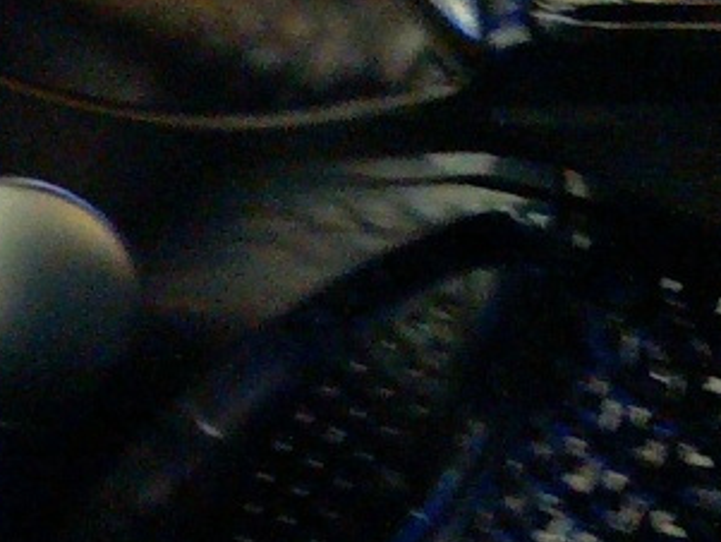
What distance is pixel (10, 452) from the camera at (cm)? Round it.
about 42 cm
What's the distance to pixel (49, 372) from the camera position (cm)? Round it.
about 42 cm
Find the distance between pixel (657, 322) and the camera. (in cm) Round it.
about 42 cm
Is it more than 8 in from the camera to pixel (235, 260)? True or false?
true
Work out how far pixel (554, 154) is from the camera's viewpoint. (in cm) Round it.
about 44 cm
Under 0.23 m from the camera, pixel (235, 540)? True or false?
false
